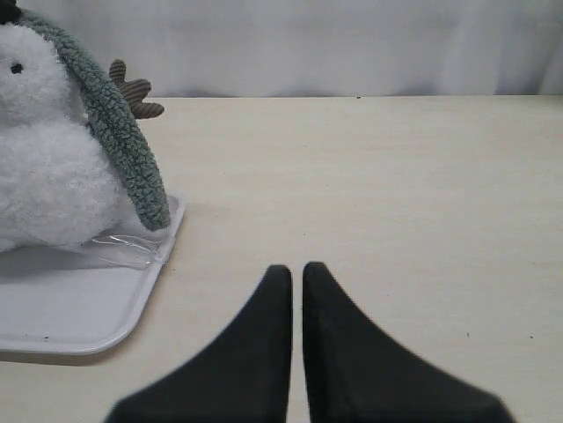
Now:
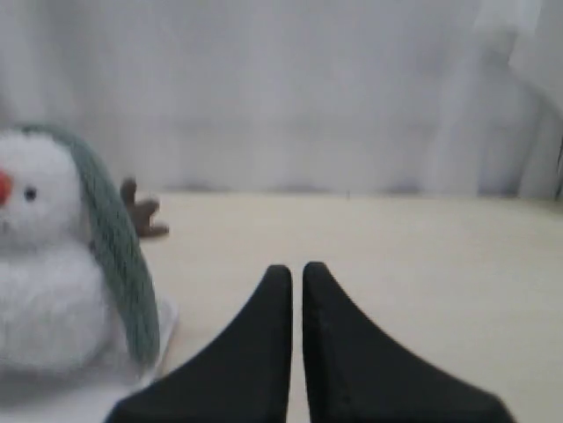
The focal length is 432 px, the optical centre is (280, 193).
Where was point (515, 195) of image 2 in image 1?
[537, 92]
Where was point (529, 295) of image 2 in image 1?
[544, 191]
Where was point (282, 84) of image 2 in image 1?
out of view
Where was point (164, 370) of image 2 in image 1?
[172, 260]
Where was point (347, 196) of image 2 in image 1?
[358, 99]
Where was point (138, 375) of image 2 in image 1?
[146, 264]
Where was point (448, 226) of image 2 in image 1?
[463, 126]
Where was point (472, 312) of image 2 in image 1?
[485, 207]
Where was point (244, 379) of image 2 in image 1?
on the gripper
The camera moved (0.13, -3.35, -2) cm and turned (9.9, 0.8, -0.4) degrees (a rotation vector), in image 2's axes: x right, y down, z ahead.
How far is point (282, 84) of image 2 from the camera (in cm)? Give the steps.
In image 1: out of view, so can't triangulate
Depth by eye ≈ 68.9 cm
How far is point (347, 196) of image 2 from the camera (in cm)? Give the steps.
In image 1: (358, 99)
Lens distortion: small
With the camera's turn undone = (358, 99) rotated by (-9.9, -0.8, 0.4) degrees = (351, 176)
Parallax in y = 176 − 196 = -20 px
Pixels from centre = 176 − 193 = -17 px
Depth = (focal length × move down − pixels from centre × move ahead) ÷ parallax = (432 × (-3.35) − (-17) × (-2)) ÷ (-20) = (-1447.2 − 34) ÷ (-20) = -1481.2 ÷ (-20) = 74.1 cm
